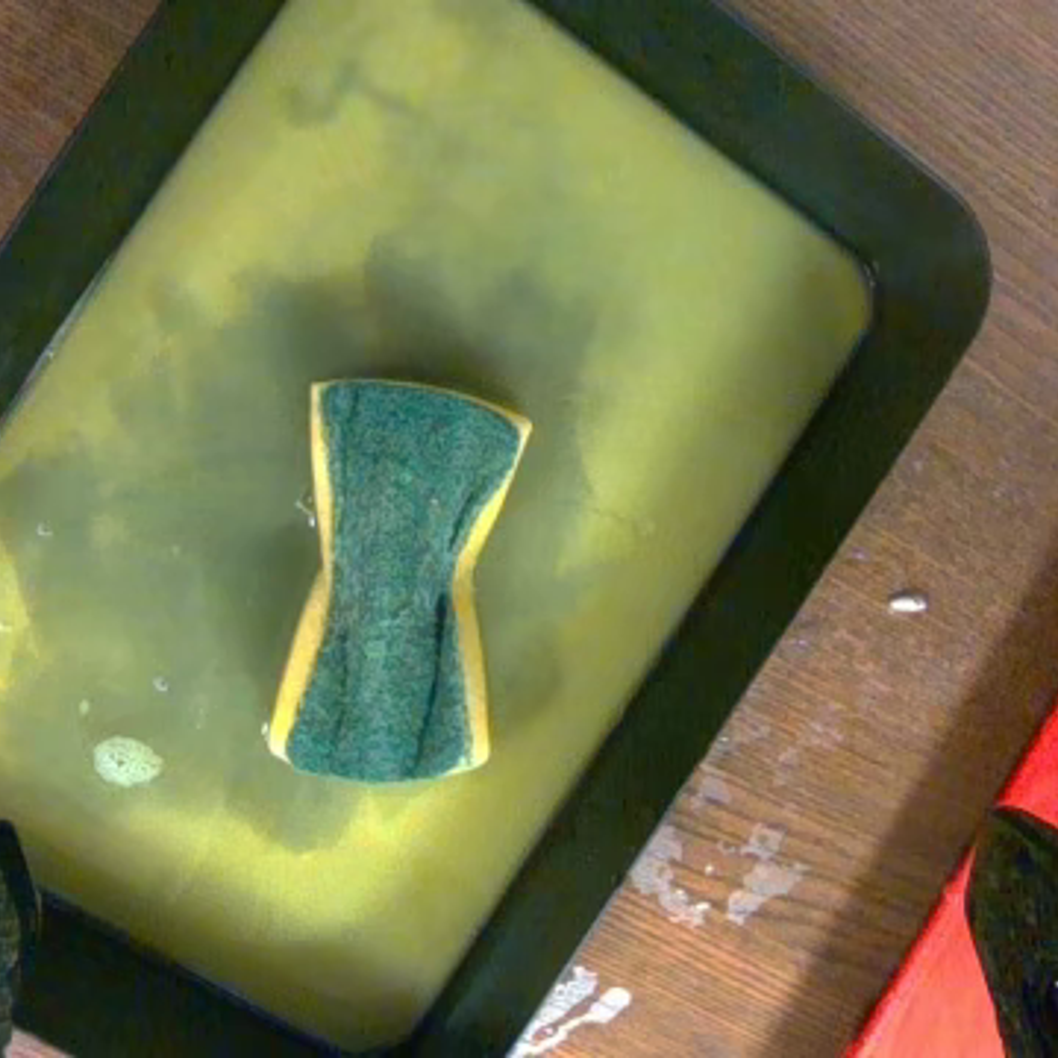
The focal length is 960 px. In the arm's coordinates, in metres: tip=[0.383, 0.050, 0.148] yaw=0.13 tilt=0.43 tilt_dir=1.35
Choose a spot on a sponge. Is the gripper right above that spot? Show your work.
Sponge: at (377, 721)
Where the gripper would land: (418, 652)
Gap right in the picture ≈ -0.009 m
Gap up in the picture ≈ -0.016 m
Picture right, in the arm's axes = (cos(yaw), sin(yaw)) = (cos(0.13), sin(0.13)) = (0.992, 0.130)
Picture up, in the arm's axes = (-sin(yaw), cos(yaw)) = (-0.130, 0.992)
Move = gap right × picture right + gap up × picture up = -0.009 × (0.992, 0.130) + (-0.016) × (-0.130, 0.992) = (-0.007, -0.017) m
New position = tip + move = (0.383, 0.050) + (-0.007, -0.017) = (0.376, 0.033) m
Length of the move = √((-0.007)² + (-0.017)²) = 0.018 m
Lined up (within 0.02 m)? 0.018 < 0.02, so yes
